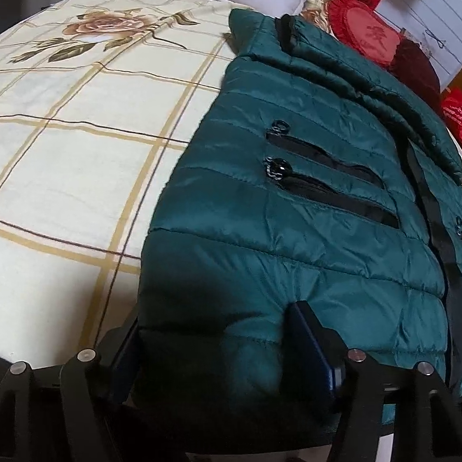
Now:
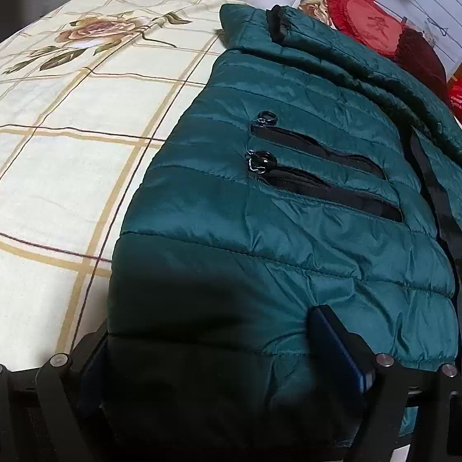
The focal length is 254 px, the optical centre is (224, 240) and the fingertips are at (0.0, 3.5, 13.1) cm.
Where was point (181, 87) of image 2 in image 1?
[194, 89]
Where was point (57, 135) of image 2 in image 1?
[72, 128]
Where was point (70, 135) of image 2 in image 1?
[86, 129]
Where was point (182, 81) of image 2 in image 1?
[194, 84]
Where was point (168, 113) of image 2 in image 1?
[184, 115]
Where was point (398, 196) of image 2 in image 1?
[395, 204]
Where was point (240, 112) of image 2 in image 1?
[256, 119]
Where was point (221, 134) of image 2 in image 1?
[241, 140]
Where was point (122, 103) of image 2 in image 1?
[137, 101]
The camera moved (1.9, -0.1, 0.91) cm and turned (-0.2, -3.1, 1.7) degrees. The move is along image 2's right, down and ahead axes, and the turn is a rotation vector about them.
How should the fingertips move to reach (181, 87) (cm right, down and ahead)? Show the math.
Same point in image 1: (194, 89)
Lens distortion: too large to triangulate
Depth: about 20.8 cm
Right of the camera: about -4.1 cm
Down from the camera: about -14.6 cm
From the fingertips = (right, down, depth) - fingertips = (-4.1, -14.6, 20.8) - (0.0, 3.5, 13.1) = (-4.1, -18.1, 7.7) cm
Would the fingertips close on that exact spot? no
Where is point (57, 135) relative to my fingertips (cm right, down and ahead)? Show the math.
Same point in image 1: (72, 128)
Lens distortion: too large to triangulate
Depth: about 15.6 cm
Right of the camera: about -13.2 cm
Down from the camera: about -8.3 cm
From the fingertips = (right, down, depth) - fingertips = (-13.2, -8.3, 15.6) - (0.0, 3.5, 13.1) = (-13.2, -11.8, 2.5) cm
Would the fingertips close on that exact spot? no
